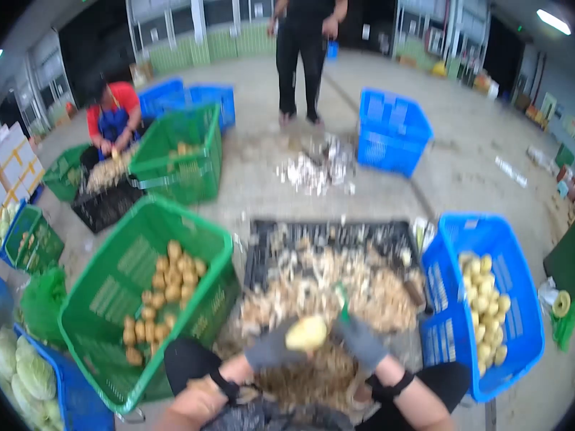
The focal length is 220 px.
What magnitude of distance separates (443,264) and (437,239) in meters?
0.094

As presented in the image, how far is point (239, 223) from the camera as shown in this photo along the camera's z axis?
42.82 inches

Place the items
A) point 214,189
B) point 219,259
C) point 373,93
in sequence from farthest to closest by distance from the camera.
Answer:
point 373,93, point 214,189, point 219,259

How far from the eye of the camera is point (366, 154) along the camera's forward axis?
4.190 feet

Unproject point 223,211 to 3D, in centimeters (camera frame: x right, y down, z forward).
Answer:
(-33.9, -2.0, 114.0)

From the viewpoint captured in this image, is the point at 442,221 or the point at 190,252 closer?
the point at 442,221

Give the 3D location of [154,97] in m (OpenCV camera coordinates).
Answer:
(-1.459, -1.286, 1.833)

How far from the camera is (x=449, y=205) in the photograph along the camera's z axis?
1.105 meters

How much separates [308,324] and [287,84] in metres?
1.751

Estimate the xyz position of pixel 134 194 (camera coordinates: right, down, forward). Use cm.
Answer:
(-99.5, -14.0, 117.7)

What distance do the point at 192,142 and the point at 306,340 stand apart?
1516mm

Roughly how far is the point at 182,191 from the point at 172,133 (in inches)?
25.42

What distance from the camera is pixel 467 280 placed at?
679 millimetres

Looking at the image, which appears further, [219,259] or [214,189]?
[214,189]

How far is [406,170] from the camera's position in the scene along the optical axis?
1224mm

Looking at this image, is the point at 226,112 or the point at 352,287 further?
the point at 226,112

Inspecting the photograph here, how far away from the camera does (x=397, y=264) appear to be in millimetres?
618

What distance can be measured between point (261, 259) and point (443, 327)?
675mm

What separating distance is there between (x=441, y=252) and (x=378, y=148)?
2.636 ft

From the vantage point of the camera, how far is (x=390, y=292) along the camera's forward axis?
1.811 feet

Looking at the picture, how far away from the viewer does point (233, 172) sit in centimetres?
136.0

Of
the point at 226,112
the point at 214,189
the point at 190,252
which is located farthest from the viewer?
the point at 226,112

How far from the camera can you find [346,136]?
1.531m
